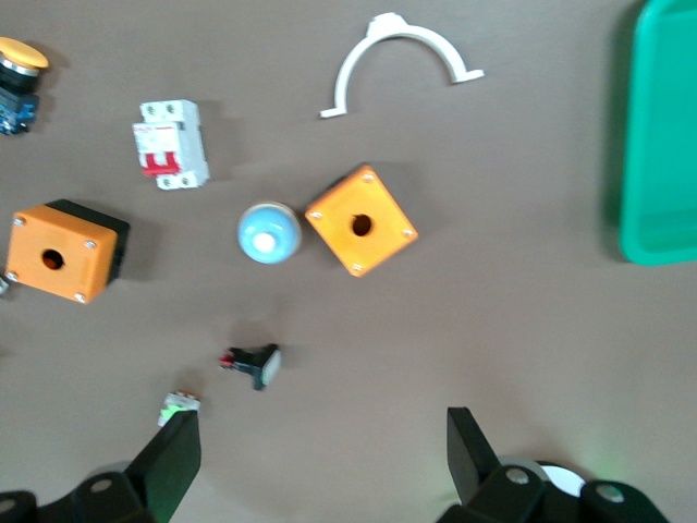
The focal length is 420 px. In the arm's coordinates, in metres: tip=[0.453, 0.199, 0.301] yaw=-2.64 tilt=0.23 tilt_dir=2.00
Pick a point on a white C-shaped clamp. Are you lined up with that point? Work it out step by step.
White C-shaped clamp: pixel (388, 26)
Spot straight below the gripper: (340, 238)
Error right in the image ≈ 0.045 m
Error up in the image ≈ 0.182 m
Image right, in the arm's axes = (cos(yaw), sin(yaw)) = (cos(-2.64), sin(-2.64)) = (-0.877, -0.481)
Image up, in the arm's axes = (-sin(yaw), cos(yaw)) = (0.481, -0.877)
Move = error right * image right + error up * image up = 0.045 * (-0.877, -0.481) + 0.182 * (0.481, -0.877) = (0.048, -0.181) m
Goal = tip + move = (0.453, 0.199) + (0.048, -0.181) = (0.501, 0.018) m
Distance to move = sqrt(0.048^2 + (-0.181)^2) = 0.187 m
Lined up (within 0.02 m)? 0.187 >= 0.02, so no
